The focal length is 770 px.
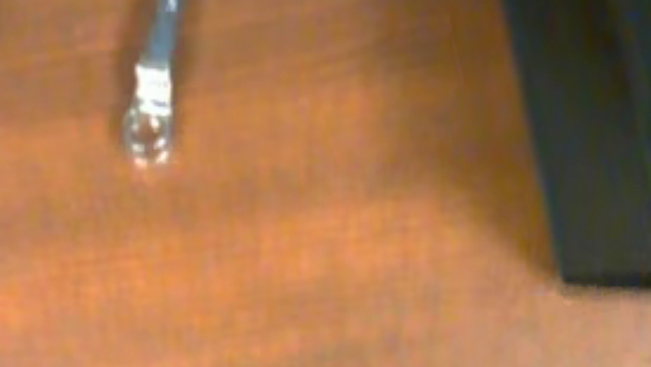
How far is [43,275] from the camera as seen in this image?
0.911 ft

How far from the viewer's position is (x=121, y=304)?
278 mm

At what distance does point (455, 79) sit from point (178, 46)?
0.107 metres

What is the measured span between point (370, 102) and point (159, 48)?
8.2 centimetres

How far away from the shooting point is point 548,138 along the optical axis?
0.929ft

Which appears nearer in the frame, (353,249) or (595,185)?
(595,185)

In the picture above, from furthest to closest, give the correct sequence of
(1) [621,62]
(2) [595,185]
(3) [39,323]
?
(3) [39,323]
(2) [595,185]
(1) [621,62]

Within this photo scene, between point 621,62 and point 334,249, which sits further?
point 334,249

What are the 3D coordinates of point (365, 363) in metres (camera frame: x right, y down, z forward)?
(0.014, 0.064, 0.281)

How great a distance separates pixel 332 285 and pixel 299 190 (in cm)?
3.7

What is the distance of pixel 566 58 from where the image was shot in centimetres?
25.8

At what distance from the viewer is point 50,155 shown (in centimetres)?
28.3

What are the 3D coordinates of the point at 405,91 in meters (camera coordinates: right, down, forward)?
(0.031, -0.036, 0.295)

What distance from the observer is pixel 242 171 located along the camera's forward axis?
28.7cm

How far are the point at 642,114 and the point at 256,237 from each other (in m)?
0.138

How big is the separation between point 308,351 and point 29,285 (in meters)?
0.104

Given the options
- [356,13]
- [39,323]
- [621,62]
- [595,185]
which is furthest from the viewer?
[356,13]

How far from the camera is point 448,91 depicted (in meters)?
0.296

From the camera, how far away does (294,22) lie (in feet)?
0.970

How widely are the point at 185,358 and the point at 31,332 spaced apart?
56mm

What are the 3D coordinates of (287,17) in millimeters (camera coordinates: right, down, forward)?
(-15, -65, 296)

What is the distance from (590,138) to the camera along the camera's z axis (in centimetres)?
24.9
